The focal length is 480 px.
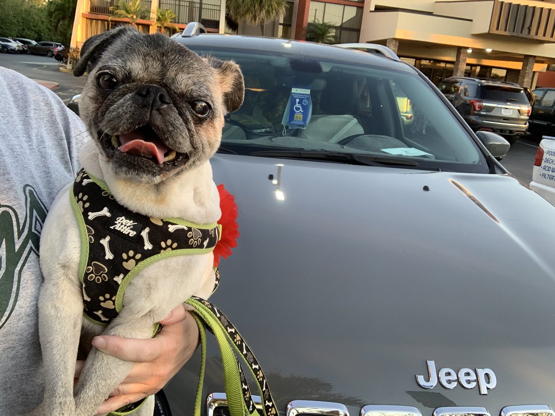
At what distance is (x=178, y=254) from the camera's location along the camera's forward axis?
1296 millimetres

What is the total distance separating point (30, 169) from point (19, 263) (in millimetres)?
282

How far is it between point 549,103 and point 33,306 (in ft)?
63.2

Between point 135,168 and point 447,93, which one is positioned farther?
point 447,93

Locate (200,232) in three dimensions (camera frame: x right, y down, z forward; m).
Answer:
(-0.22, 0.07, 1.38)

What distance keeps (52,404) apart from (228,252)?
2.25 feet

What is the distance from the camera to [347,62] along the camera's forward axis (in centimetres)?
355

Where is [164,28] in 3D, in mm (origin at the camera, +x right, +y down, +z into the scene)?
(-7829, -12491, 33125)

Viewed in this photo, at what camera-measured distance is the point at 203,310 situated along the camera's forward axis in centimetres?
142

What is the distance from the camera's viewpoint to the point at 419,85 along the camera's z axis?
3650 millimetres

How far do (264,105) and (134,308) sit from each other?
2.29m

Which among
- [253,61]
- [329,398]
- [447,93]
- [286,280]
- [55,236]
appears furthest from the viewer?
[447,93]

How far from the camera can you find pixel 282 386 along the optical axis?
4.79ft

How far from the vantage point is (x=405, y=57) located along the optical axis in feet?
113

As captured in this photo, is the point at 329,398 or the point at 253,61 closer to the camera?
the point at 329,398

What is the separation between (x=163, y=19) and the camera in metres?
32.3

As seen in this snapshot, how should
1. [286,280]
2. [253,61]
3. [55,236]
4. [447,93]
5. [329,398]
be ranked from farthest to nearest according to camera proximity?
[447,93] → [253,61] → [286,280] → [329,398] → [55,236]

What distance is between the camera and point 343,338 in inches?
61.1

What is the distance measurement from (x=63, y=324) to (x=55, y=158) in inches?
21.3

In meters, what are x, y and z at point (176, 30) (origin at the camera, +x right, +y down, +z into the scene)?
(-6.94, -12.21, 32.72)

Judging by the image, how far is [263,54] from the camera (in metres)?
3.44

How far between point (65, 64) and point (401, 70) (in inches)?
1489
